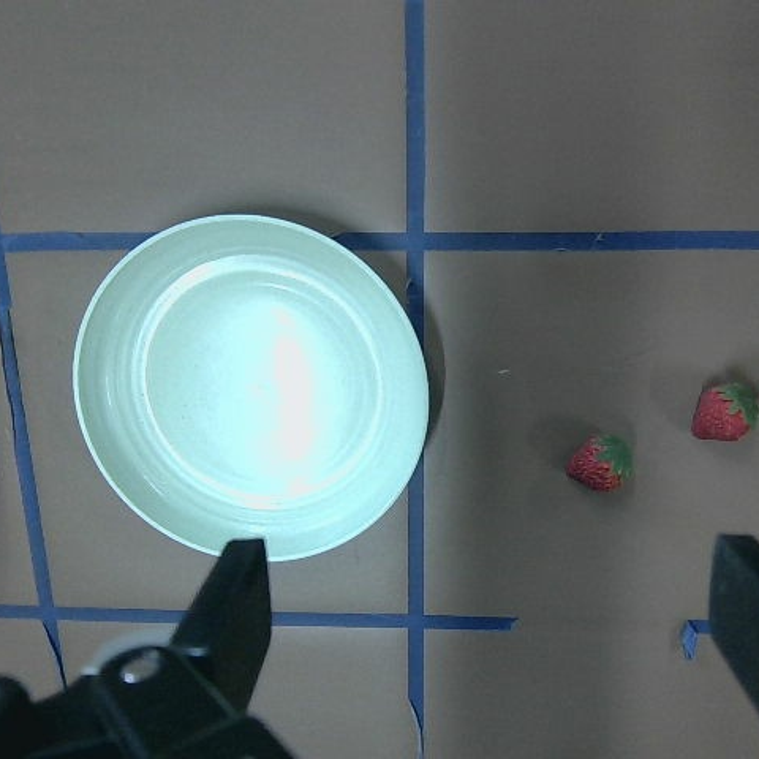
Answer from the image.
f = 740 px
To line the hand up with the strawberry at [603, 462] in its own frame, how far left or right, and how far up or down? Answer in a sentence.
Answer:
The alignment correction needed for the strawberry at [603, 462] in the tool frame is 3.0 inches right and 2.3 inches down.
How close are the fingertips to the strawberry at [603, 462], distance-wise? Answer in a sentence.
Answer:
The strawberry at [603, 462] sits 10.2 inches from the gripper's fingertips.
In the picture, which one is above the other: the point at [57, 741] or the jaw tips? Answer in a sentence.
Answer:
In the picture, the jaw tips are above the point at [57, 741].
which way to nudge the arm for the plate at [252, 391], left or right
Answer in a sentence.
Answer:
To grasp the plate at [252, 391], the jaws have to slide left.
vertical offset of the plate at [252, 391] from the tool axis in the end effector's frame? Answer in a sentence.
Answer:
The gripper's vertical error to the plate at [252, 391], expressed in its own frame, is 1.0 inches down.
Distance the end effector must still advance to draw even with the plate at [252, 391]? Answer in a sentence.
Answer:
The fingertips would draw even with the plate at [252, 391] after a forward move of 10.3 inches.
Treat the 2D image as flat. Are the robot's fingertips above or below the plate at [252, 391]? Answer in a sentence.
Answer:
In the 2D image, the robot's fingertips are below the plate at [252, 391].
